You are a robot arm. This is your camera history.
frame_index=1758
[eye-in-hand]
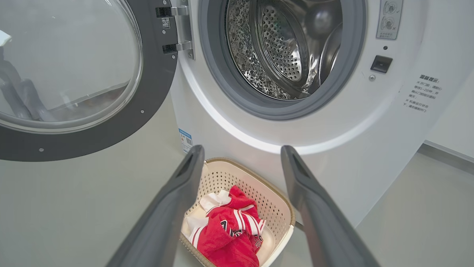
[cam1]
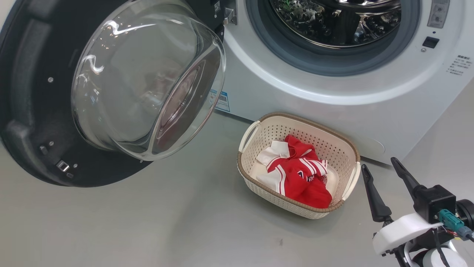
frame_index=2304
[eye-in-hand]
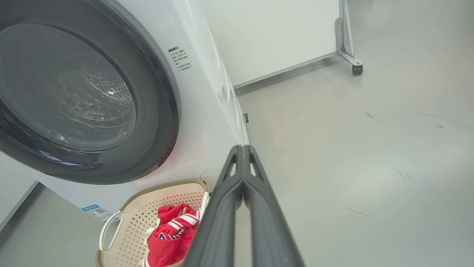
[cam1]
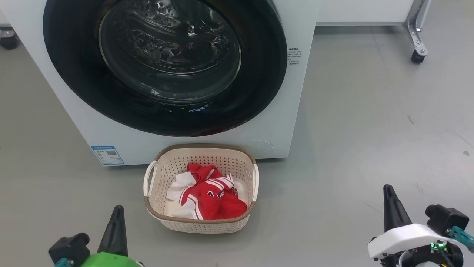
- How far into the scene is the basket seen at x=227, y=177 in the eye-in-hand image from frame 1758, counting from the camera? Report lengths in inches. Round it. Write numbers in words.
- Twenty-two inches
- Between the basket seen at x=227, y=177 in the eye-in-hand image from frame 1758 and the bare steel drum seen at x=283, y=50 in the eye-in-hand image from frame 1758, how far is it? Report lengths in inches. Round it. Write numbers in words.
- Twenty inches
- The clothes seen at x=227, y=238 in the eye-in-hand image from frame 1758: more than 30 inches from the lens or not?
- Nope
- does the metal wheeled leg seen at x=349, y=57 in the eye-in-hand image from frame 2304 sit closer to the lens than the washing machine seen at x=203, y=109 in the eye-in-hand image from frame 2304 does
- Nope
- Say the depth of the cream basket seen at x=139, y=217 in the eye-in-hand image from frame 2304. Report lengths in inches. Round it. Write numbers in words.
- Twenty-three inches
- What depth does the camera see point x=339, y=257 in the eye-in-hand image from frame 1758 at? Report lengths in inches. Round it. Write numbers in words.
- Two inches
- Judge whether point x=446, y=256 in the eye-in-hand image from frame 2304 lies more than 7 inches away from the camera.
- Yep
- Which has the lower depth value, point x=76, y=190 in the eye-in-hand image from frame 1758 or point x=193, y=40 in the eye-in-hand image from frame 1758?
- Point x=193, y=40 in the eye-in-hand image from frame 1758
